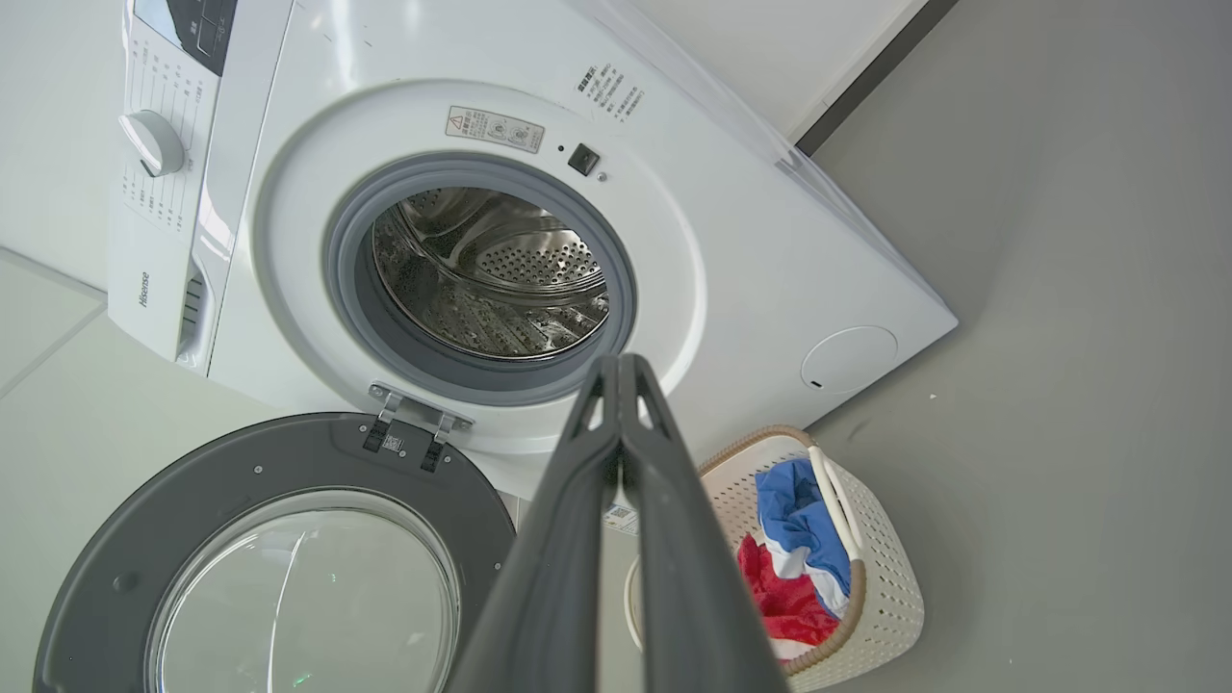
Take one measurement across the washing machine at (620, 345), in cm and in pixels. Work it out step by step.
Real size ≈ 94.1 cm
Opposite edges: (144, 345), (927, 345)
Size in the image = 927 - 144 = 783 px
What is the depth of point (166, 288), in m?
0.513
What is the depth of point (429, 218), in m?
0.840
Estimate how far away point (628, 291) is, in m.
0.525
